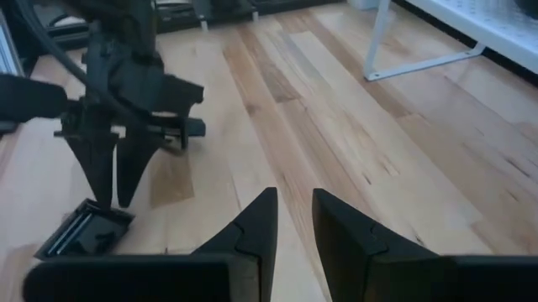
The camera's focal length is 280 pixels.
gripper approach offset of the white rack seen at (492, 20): 16.2 cm
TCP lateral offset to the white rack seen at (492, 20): right by 17.9 cm
